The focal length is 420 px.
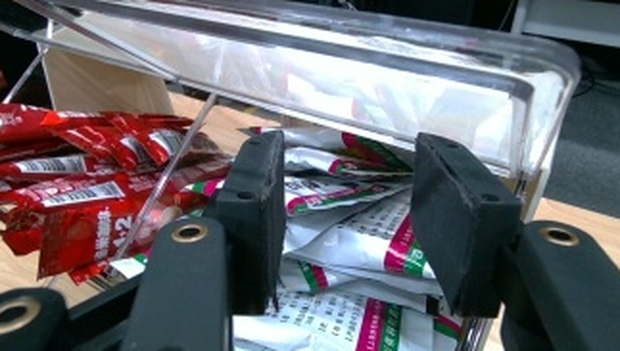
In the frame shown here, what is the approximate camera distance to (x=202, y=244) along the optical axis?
69 mm

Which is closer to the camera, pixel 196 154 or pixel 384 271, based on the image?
pixel 384 271

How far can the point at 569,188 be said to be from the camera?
132.3 cm

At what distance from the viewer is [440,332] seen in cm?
15.7

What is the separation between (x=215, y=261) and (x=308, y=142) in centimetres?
11.8

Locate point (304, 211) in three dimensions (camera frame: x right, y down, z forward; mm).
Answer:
(-2, 13, 151)

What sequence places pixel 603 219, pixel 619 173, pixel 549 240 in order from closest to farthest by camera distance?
1. pixel 549 240
2. pixel 603 219
3. pixel 619 173

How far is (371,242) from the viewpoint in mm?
148

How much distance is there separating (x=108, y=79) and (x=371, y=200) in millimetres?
206

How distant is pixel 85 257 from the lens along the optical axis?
16.4cm

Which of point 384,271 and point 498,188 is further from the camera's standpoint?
point 384,271

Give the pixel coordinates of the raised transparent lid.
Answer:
(313, 68)

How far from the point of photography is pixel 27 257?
44.0 cm

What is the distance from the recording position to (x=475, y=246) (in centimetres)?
7.5

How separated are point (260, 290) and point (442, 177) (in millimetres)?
43

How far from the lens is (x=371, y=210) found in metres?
0.16

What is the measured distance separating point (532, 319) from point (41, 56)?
0.894 ft

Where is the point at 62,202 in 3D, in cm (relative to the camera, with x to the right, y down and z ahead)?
(-9.4, 1.0, 16.0)
